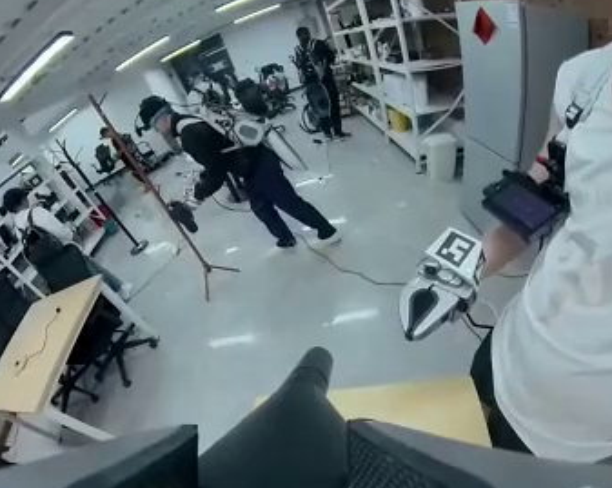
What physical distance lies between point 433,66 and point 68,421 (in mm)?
3736

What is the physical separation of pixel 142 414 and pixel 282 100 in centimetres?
643.6

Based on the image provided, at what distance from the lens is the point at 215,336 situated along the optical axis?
1.85m

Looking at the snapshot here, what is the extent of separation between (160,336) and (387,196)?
96.28 inches

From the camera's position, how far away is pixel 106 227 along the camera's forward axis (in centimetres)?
402.0

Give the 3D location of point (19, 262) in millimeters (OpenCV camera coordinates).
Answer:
(-3891, 69, 2582)

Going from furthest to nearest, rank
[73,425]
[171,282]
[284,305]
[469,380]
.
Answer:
[171,282]
[284,305]
[73,425]
[469,380]

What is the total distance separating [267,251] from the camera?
2494mm

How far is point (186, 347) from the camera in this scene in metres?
1.83

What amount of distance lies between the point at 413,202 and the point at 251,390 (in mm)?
2123

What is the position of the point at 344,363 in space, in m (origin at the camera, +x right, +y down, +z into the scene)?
(0.234, 0.684, 1.482)

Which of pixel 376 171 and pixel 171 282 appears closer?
pixel 171 282

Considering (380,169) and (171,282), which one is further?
(380,169)

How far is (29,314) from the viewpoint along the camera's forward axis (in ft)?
4.87

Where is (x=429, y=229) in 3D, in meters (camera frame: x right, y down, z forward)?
(1.001, -0.136, 2.190)

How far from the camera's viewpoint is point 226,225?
10.097 ft

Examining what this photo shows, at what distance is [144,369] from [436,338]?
6.816ft

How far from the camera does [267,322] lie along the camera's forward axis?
1848 mm

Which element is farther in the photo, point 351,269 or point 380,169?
point 380,169

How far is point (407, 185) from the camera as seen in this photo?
277.1 centimetres

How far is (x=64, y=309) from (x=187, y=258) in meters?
1.47

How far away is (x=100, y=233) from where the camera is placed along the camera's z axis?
394.1 cm

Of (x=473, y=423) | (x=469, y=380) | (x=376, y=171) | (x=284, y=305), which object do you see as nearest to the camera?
(x=473, y=423)
